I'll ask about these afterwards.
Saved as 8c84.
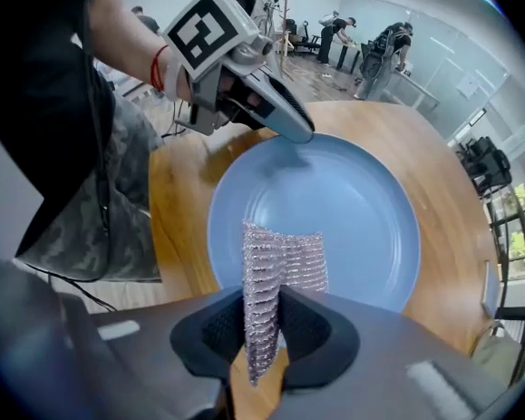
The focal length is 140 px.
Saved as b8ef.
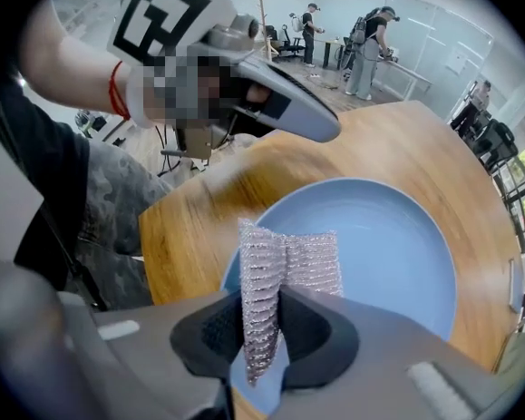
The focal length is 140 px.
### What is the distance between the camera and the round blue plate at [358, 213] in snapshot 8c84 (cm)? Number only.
15.7

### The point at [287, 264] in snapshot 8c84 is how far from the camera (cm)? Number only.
11.0

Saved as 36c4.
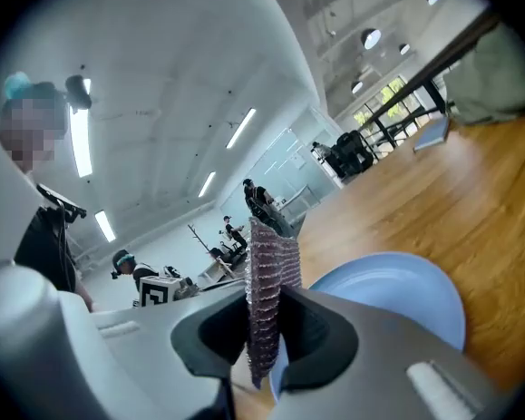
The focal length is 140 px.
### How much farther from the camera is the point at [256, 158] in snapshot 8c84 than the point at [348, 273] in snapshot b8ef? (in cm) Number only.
5.6

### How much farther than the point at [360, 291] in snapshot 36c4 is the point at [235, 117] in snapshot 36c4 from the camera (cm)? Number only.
331.4

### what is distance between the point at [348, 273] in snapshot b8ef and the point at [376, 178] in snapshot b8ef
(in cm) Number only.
13.9

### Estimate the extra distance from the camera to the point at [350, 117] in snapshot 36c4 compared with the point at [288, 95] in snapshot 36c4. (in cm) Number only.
109.3

